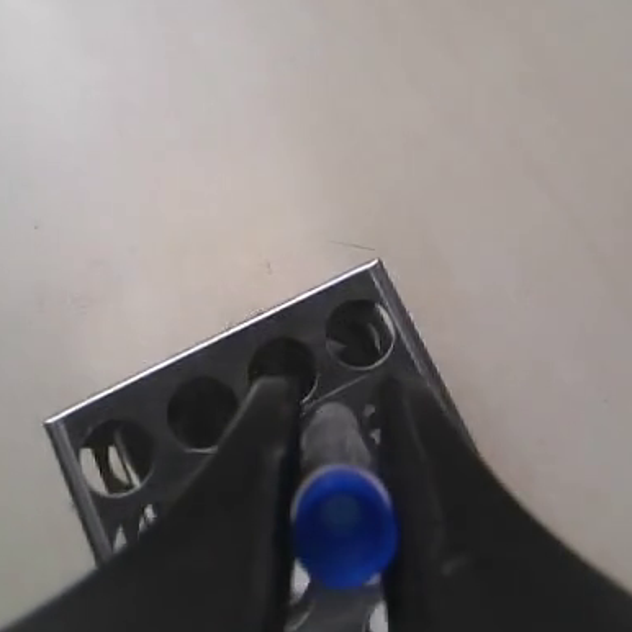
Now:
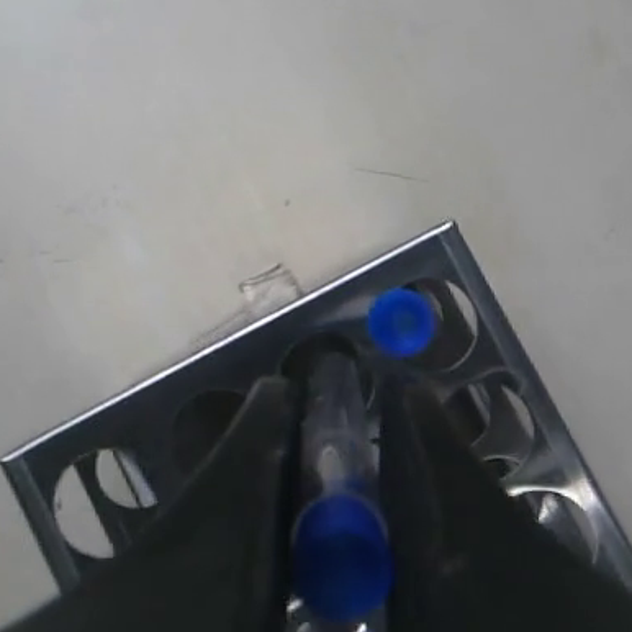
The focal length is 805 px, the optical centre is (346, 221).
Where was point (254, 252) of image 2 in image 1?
[238, 301]
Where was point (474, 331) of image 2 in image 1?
[391, 340]
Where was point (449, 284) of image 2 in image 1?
[375, 304]
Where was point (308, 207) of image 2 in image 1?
[283, 267]
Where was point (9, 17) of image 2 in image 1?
[58, 118]
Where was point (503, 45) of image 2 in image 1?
[439, 146]
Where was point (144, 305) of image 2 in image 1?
[150, 341]
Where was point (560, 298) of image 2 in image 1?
[482, 344]
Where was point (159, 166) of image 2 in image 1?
[167, 232]
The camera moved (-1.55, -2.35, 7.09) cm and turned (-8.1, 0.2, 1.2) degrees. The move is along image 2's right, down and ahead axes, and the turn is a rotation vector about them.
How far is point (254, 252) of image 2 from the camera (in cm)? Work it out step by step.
Match in image 1: (238, 301)
Lens distortion: small
Corrected for the turn = (238, 301) rotated by (8.1, -0.2, -1.2) degrees = (236, 189)
Parallax in y = 189 - 252 = -63 px
Pixels from centre = 189 - 221 = -32 px
Depth = (focal length · move down - pixels from centre · move ahead) / parallax = (805 · (-2.35) - (-32) · 7.09) / (-63) = (-1891.75 - (-226.88)) / (-63) = -1664.87 / (-63) = 26.4 cm
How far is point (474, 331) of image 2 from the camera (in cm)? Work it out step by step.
Match in image 1: (391, 340)
Lens distortion: small
Corrected for the turn = (391, 340) rotated by (8.1, -0.2, -1.2) degrees = (389, 224)
Parallax in y = 224 - 331 = -107 px
Pixels from centre = 224 - 221 = 3 px
Depth = (focal length · move down - pixels from centre · move ahead) / parallax = (805 · (-2.35) - 3 · 7.09) / (-107) = (-1891.75 - 21.27) / (-107) = -1913.02 / (-107) = 17.9 cm
